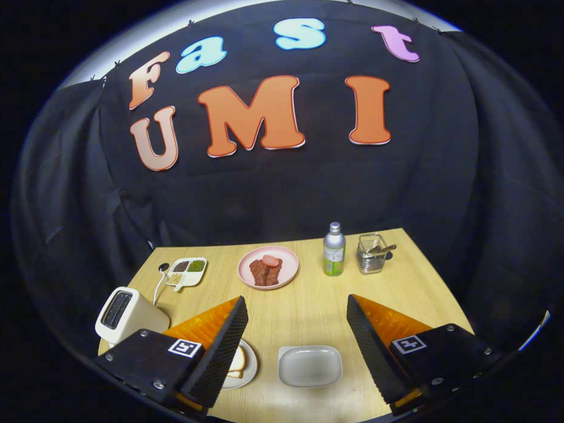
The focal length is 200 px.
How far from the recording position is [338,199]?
0.780 metres

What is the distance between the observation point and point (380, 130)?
0.615 meters

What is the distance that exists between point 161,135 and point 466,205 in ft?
4.957

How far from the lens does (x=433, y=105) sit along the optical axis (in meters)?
0.509

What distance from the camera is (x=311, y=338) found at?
0.388 metres

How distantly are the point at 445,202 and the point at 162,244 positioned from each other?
161.5 cm

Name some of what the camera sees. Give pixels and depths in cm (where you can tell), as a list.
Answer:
- bench (315, 302): 50.1 cm
- toaster (128, 313)
- grey tray (309, 365): 31.0 cm
- white plate (248, 374)

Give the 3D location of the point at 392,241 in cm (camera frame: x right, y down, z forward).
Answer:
(44.6, 13.8, 70.3)

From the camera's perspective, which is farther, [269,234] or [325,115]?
[269,234]

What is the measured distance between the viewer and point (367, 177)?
0.716 meters

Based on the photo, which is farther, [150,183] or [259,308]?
[150,183]

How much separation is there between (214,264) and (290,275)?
0.318 meters

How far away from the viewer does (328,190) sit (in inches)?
30.23

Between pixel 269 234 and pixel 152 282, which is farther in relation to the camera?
pixel 269 234

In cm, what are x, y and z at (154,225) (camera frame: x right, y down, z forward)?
(-79.0, 8.9, 103.8)

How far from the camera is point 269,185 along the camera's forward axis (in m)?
0.792

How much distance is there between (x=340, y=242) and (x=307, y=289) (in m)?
0.198

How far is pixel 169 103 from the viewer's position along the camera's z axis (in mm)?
632
